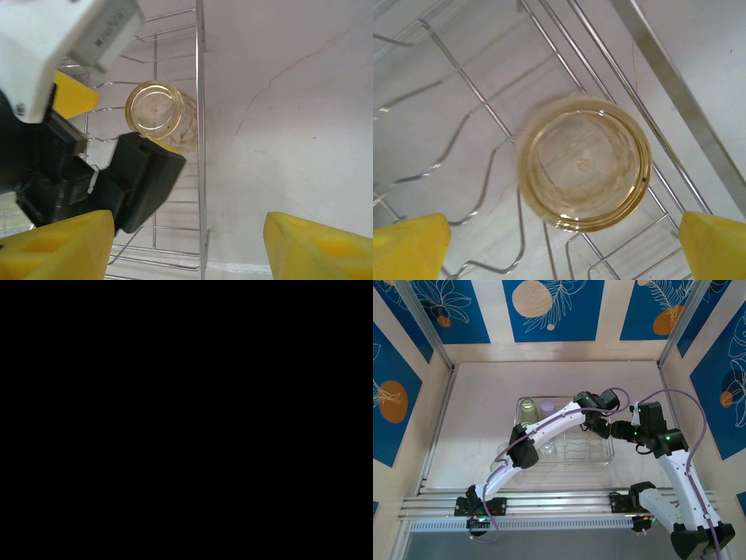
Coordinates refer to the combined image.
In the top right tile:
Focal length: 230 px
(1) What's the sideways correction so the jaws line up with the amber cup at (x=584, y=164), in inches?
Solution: Right: 0.7 in
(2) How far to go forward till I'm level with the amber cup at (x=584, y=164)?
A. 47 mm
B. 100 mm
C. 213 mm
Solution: B. 100 mm
